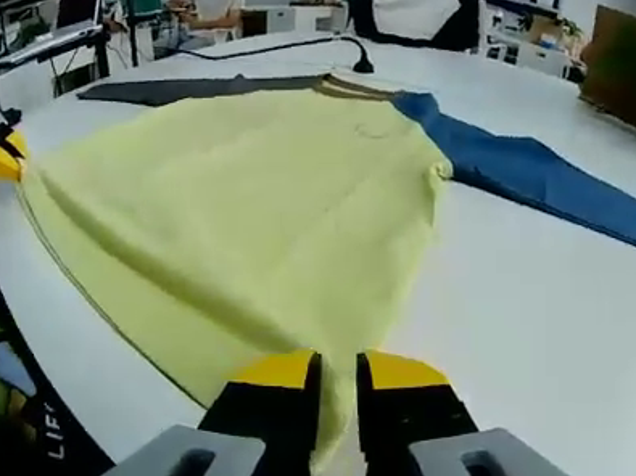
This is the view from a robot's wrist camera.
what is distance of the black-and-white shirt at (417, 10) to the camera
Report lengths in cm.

94.6

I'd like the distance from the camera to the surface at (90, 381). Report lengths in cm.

12.4

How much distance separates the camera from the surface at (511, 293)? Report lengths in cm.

17.1

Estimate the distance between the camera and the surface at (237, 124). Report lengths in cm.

34.1

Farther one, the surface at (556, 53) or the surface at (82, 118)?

surface at (556, 53)

